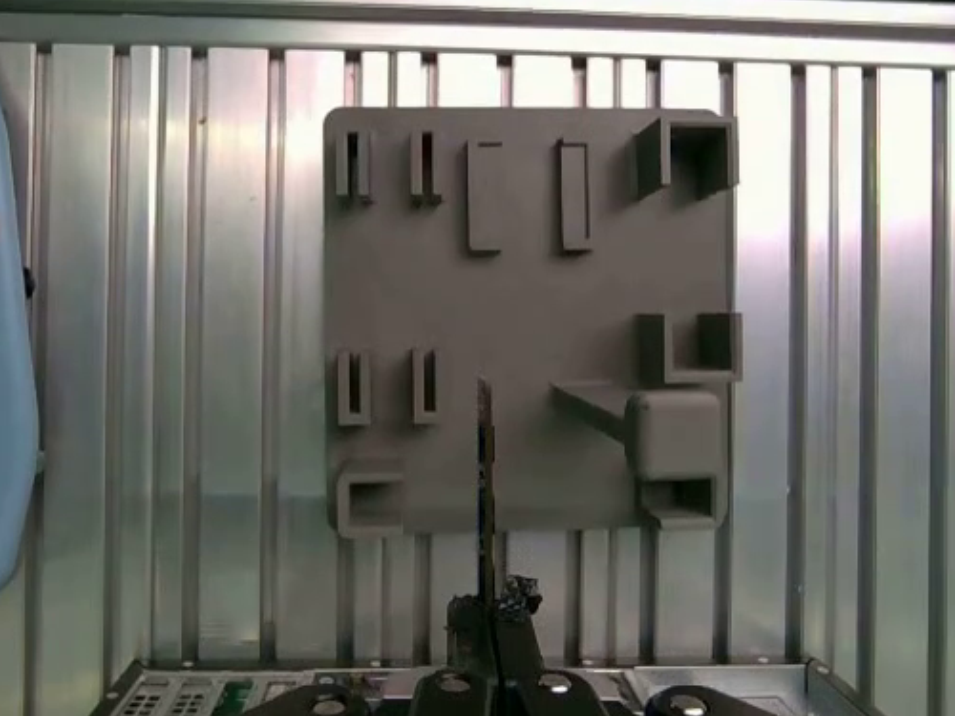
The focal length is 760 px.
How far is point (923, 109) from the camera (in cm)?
40.6
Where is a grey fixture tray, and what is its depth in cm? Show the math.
Location: (537, 251)
Edge pixels: (532, 111), (532, 527)
Size in pixels = 527 − 111 = 416 px
Physical size ≈ 21.4 cm
Depth = focal length × physical size / size in pixels = 760 × 21.4 / 416 = 39.1 cm
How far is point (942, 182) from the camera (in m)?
0.406
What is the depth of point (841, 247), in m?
0.402
